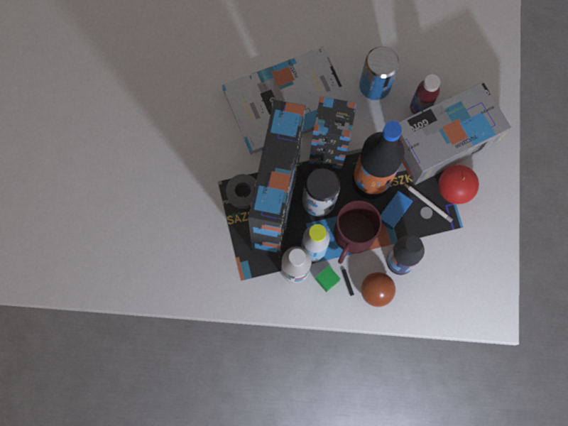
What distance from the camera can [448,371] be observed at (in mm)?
2234

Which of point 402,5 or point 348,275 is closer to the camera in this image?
point 348,275

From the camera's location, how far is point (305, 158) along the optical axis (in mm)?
1625

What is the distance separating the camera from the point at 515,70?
5.510 feet

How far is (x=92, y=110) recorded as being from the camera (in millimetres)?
1644

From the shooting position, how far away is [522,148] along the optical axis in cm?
239.8

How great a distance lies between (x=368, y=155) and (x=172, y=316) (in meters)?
0.489

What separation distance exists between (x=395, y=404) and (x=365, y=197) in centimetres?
83.6

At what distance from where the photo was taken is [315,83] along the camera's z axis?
5.399ft

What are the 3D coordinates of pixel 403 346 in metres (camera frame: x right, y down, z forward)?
(0.335, 0.373, 2.250)

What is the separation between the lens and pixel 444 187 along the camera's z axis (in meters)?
1.559

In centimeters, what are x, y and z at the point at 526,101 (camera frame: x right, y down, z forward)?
(73.5, -33.9, 243.5)

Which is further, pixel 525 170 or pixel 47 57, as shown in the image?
pixel 525 170

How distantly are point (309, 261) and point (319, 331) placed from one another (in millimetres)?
824

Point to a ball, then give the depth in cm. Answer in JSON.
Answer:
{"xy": [378, 289], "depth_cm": 149.6}

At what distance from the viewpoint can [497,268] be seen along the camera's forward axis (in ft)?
5.171

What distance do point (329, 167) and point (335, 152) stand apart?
0.318ft

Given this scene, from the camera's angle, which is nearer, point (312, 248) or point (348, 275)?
point (312, 248)
